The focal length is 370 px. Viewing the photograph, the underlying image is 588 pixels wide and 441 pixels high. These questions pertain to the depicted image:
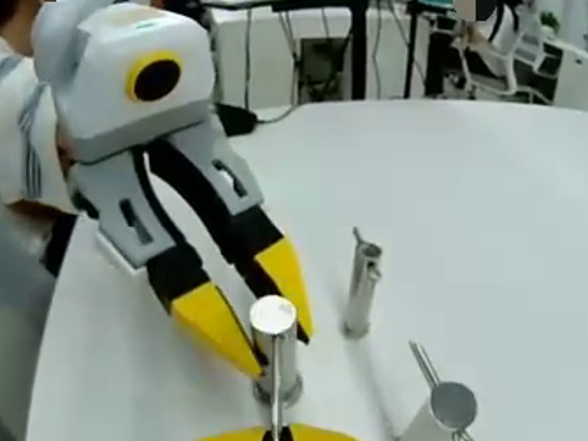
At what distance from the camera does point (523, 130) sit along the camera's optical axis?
0.494m

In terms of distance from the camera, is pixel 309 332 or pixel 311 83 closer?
pixel 309 332

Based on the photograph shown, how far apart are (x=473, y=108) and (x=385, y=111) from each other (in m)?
0.176

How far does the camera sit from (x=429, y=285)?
244mm

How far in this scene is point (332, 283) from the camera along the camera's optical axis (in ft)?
0.809

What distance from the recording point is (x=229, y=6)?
501 mm

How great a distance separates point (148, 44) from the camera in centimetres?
13.1

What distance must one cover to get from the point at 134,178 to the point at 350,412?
160mm

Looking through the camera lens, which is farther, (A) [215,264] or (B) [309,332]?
(A) [215,264]

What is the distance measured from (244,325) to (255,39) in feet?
6.146

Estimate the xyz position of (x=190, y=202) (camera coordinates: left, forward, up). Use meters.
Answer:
(0.056, 0.198, 0.010)

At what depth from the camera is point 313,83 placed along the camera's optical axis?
208.1 centimetres

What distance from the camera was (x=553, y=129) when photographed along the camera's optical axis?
1.706ft

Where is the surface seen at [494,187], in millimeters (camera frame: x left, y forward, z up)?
(-210, 351, 40)

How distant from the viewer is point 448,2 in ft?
4.847

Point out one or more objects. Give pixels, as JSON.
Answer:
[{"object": "cotter pin", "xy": [276, 422]}]

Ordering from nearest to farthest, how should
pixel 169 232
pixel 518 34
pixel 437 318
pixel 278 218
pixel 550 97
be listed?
pixel 169 232
pixel 437 318
pixel 278 218
pixel 518 34
pixel 550 97

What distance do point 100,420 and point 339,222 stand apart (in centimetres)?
22.5
